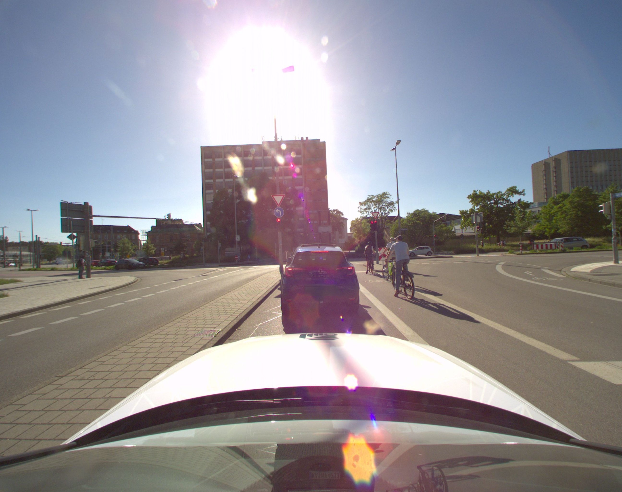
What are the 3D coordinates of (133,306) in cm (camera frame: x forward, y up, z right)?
(670, -177, -523)

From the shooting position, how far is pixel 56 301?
8136 millimetres

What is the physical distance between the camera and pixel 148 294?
8.70 m

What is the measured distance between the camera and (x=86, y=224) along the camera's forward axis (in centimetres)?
1917

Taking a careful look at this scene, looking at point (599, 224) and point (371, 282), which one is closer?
point (371, 282)

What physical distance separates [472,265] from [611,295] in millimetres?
8138

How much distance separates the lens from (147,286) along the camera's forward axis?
11.2 meters

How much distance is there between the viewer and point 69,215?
18548 mm

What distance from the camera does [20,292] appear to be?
12044 millimetres

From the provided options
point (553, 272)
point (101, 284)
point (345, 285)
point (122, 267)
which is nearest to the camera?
point (345, 285)

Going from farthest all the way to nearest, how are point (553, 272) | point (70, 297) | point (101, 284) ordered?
point (101, 284) → point (553, 272) → point (70, 297)

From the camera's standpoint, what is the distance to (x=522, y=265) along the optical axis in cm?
1310

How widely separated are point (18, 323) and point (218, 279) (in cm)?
727

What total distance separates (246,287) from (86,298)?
660cm

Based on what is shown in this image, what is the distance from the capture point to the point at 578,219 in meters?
45.1

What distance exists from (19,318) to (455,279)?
14.4 meters

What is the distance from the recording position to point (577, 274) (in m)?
9.54

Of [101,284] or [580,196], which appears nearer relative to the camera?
[101,284]

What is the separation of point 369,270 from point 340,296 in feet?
27.3

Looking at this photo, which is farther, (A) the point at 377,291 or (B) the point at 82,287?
(B) the point at 82,287

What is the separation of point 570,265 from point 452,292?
10369mm

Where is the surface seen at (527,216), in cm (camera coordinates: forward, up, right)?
(4227, 511, 3844)

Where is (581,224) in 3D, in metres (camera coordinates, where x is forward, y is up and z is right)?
(45.27, 3.92, 51.82)
